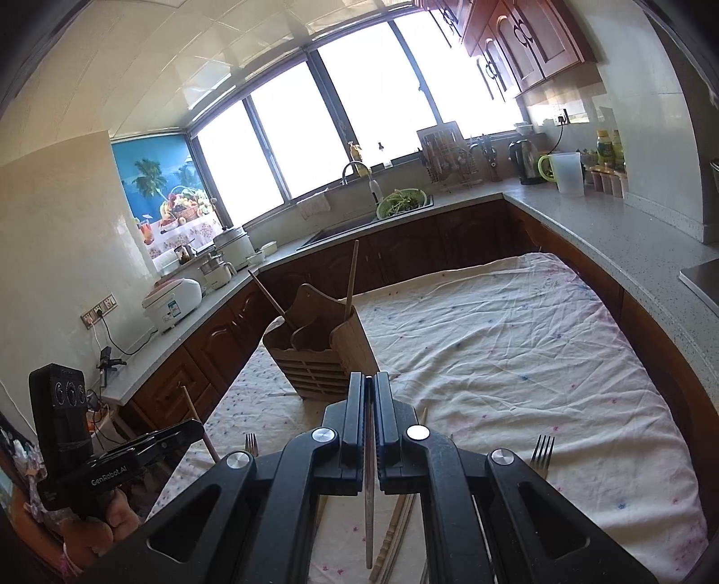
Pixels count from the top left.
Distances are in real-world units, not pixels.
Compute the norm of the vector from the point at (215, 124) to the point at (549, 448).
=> Approximately 9.5 feet
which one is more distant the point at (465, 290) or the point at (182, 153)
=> The point at (182, 153)
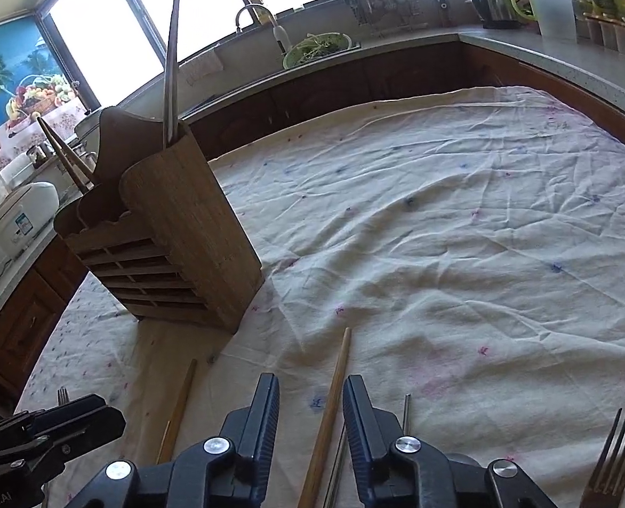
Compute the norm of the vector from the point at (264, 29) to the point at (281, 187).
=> Approximately 4.8 feet
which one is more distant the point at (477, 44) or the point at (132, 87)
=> The point at (132, 87)
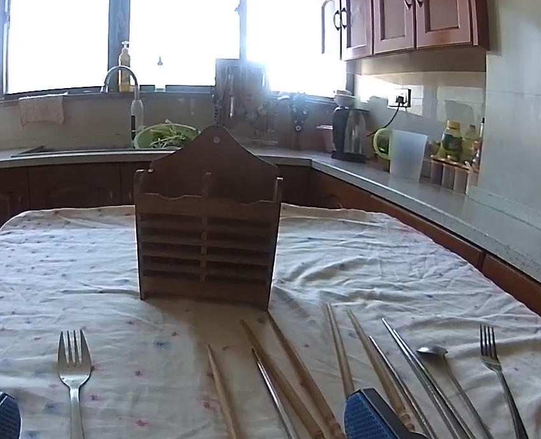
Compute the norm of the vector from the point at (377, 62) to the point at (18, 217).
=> Approximately 5.9 feet
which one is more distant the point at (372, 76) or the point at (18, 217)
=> The point at (372, 76)
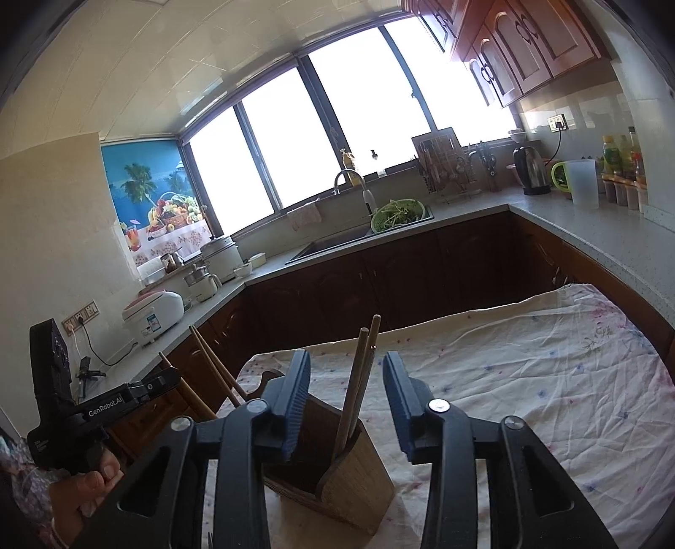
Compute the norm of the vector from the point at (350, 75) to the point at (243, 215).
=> Approximately 4.8 feet
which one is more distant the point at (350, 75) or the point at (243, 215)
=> The point at (243, 215)
